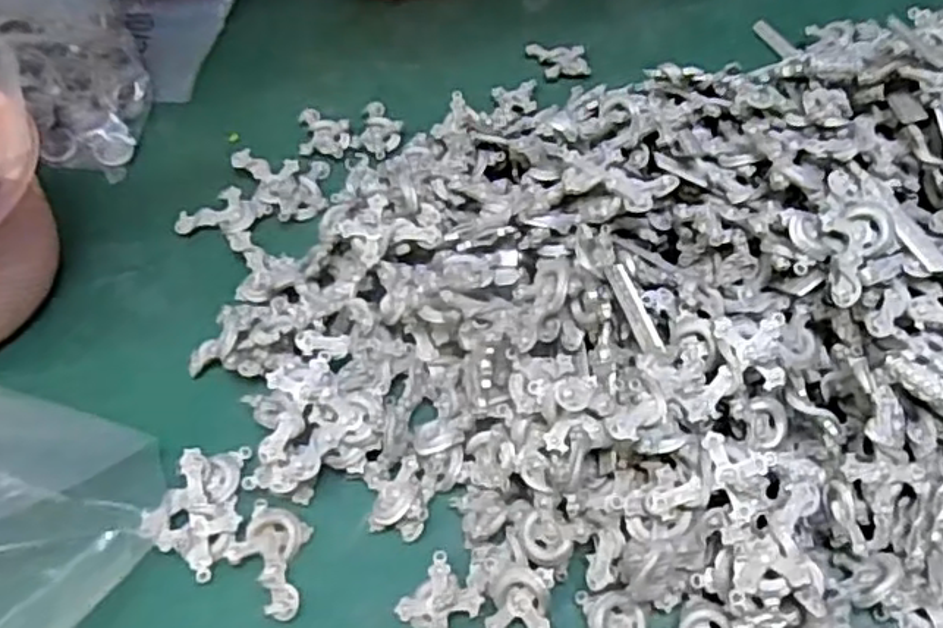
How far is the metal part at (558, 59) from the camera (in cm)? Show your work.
Endpoints: (526, 56), (587, 59)
Actual size ≈ 4.0 cm
Size in pixels = √((587 - 526)² + (59 - 56)²) = 61 px
Focal length ≈ 830 px
Depth = focal length × actual size / size in pixels = 830 × 4.0 / 61 = 54.4 cm
